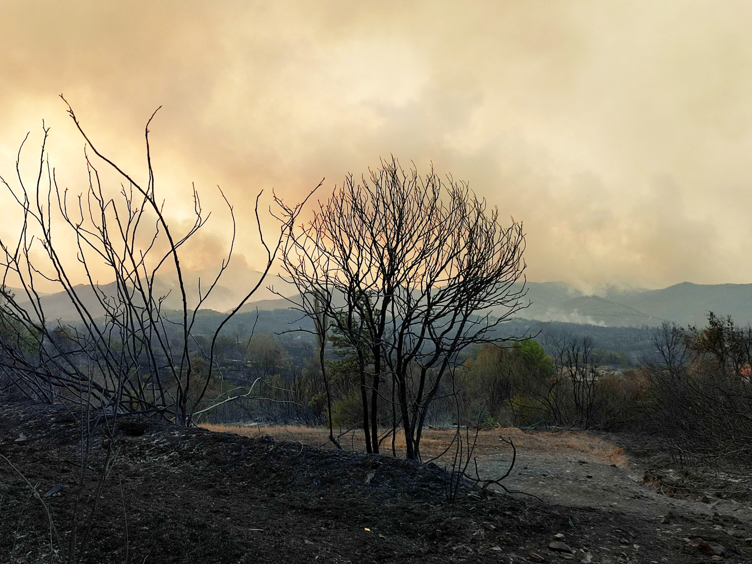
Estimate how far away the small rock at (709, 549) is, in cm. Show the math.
Edges: (698, 545), (725, 551)
Real size ≈ 19.3 cm
Apparent size = √((725 - 698)² + (551 - 545)²) = 28 px
Focal length ≈ 470 px
Distance = focal length × real size / apparent size = 470 × 19.3 / 28 = 324.0 cm
